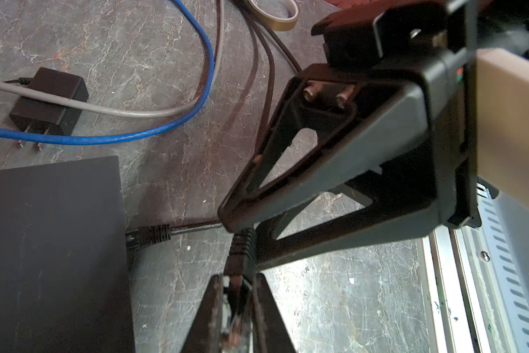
According to the wrist camera, the power adapter at 37,117 sits relative to the claw's center line at 24 mm up.
The arm's lateral step to align the jaws with the power adapter at 37,117 is 151 mm to the left.
Along the gripper's pointing direction, the power adapter at 37,117 lies ahead of the fingertips by 117 mm.
